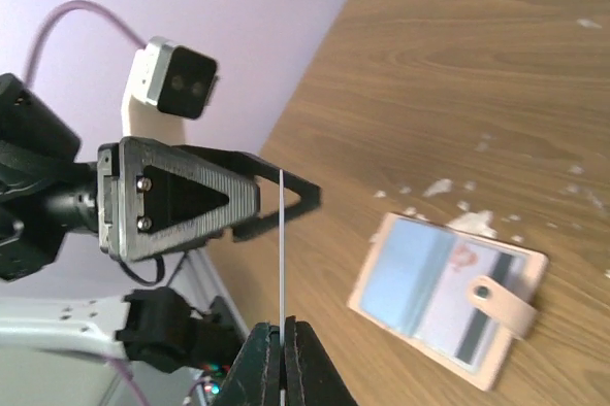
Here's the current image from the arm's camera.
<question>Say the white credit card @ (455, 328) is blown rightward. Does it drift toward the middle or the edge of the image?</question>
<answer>the edge</answer>
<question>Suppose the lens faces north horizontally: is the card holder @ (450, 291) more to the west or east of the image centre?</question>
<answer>east</answer>
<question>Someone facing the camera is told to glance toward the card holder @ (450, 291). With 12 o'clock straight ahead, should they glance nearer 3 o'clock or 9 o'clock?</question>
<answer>9 o'clock</answer>
